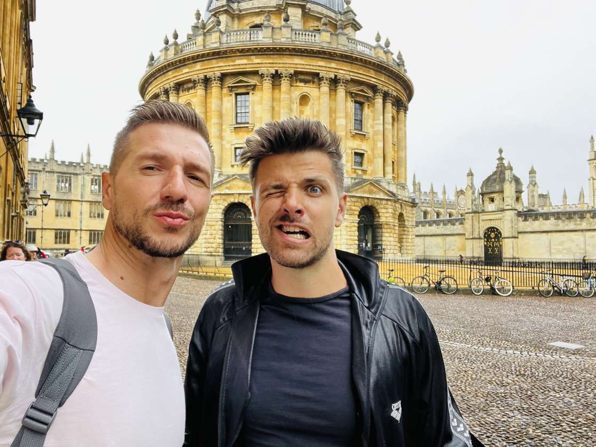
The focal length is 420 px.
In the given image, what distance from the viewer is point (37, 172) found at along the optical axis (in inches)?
2119

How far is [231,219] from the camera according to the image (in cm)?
3141

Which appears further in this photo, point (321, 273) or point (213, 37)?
point (213, 37)

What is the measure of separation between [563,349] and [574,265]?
21.3m

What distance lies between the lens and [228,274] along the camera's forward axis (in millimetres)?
23763

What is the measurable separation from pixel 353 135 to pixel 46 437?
111ft

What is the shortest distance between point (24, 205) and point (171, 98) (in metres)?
14.4

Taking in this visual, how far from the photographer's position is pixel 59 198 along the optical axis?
54.1 m

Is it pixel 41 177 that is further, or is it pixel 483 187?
pixel 41 177

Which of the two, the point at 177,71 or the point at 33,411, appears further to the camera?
the point at 177,71

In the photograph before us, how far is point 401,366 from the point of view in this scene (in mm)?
1835

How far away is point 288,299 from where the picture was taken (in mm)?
1924

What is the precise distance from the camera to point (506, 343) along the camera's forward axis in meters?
8.80

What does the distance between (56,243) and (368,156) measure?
42.1 meters

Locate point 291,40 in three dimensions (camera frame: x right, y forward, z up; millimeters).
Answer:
(-509, 31527, 13749)

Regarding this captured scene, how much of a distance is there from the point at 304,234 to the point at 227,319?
529mm

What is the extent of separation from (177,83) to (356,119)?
49.1 feet

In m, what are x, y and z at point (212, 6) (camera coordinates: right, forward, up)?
(-8.27, 40.37, 20.93)

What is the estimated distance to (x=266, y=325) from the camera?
6.22 feet

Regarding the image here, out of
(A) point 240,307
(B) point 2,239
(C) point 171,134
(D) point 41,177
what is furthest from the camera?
(D) point 41,177

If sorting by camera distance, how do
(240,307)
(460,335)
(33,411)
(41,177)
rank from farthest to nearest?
1. (41,177)
2. (460,335)
3. (240,307)
4. (33,411)

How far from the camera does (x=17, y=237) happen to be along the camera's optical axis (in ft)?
64.1

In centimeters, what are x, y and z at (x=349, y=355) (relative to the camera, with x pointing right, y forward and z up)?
(22, 179, -56)
